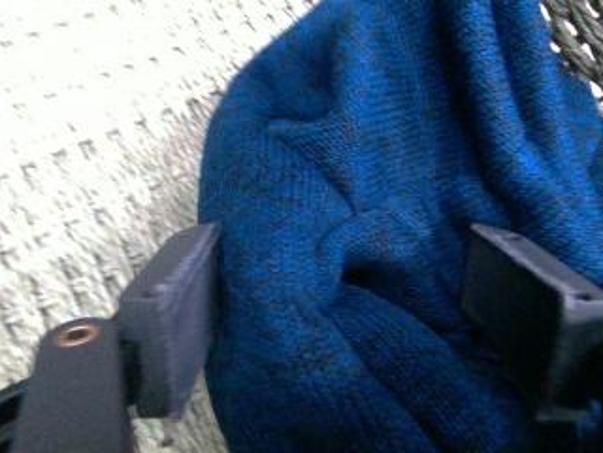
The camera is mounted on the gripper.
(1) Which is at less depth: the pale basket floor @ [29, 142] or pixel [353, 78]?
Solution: pixel [353, 78]
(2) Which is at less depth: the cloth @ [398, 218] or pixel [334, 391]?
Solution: pixel [334, 391]
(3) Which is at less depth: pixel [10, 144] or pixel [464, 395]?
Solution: pixel [464, 395]
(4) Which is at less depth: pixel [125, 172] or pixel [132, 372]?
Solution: pixel [132, 372]
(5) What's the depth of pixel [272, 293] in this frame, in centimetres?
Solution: 7.9 cm
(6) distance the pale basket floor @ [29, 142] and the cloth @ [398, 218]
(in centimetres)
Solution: 13.8 cm
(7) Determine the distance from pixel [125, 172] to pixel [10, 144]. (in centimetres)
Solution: 4.3 cm
